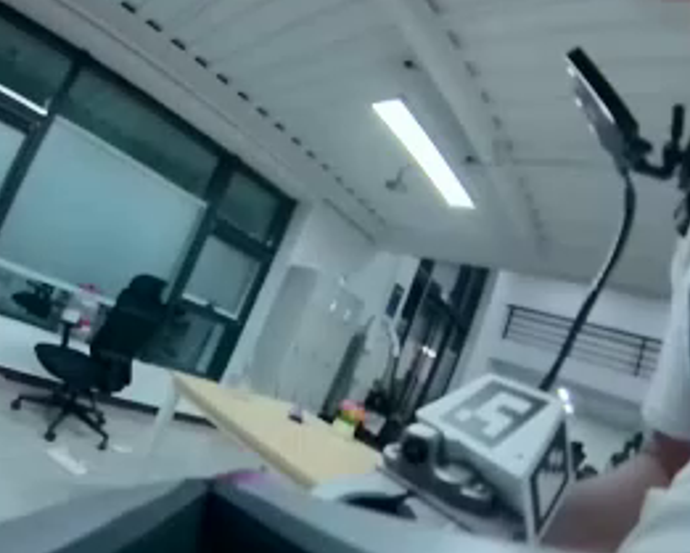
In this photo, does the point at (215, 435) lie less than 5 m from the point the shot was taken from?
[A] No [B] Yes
B
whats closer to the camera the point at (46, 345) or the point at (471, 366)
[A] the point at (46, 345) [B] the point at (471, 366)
A
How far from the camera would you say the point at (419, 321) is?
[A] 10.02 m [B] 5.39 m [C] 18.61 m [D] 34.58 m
B
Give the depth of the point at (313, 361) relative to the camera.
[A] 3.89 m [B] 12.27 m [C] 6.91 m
A
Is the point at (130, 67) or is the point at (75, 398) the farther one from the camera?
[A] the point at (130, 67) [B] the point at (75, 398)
A
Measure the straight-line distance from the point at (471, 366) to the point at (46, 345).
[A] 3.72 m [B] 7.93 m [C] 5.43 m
C
